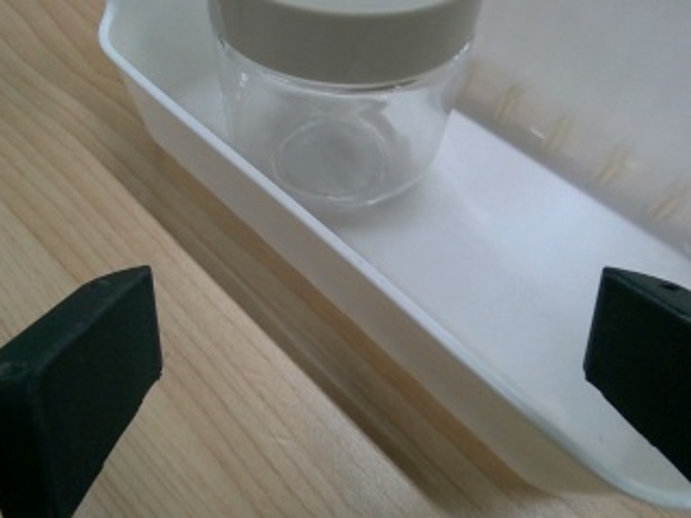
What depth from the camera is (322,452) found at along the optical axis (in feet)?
0.46

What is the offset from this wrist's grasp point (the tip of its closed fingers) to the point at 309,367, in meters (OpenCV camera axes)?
(-0.017, 0.029, 0.042)

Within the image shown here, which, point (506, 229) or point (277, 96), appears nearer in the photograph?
point (277, 96)

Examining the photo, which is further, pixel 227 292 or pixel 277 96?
pixel 227 292

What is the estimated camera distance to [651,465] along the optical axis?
0.14m

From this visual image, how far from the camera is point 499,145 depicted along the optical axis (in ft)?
0.70

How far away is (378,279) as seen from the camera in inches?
4.49

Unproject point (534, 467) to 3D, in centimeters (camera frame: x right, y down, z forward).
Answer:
(4.8, 5.3, 12.0)

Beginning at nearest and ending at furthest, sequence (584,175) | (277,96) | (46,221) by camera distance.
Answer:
(277,96) < (46,221) < (584,175)

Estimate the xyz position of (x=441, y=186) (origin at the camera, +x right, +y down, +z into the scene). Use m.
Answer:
(0.040, -0.030, 0.197)

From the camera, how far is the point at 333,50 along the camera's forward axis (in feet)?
0.37

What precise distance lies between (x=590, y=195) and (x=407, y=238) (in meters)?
0.08

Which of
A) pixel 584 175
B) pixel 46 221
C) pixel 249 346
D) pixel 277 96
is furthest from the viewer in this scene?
pixel 584 175

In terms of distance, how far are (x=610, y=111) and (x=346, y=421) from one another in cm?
15.7

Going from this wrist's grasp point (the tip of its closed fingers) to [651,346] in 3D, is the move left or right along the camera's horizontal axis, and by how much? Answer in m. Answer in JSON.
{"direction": "right", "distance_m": 0.045}

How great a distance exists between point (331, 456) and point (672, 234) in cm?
15.9

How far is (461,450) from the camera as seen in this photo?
14.4cm

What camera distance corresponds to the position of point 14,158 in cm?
19.3

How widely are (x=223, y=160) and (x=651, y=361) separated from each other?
0.11 meters

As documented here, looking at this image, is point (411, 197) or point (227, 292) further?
point (411, 197)

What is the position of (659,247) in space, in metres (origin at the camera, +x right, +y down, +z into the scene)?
(0.124, -0.005, 0.189)

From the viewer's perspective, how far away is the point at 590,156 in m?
0.20

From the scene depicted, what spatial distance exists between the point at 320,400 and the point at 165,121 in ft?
0.35

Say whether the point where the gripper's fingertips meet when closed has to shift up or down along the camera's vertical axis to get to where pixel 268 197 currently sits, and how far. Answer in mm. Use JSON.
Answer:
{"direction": "up", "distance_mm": 23}

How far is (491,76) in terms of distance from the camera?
0.700ft

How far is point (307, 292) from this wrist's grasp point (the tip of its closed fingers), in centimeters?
6.0

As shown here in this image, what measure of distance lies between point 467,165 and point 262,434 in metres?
0.14
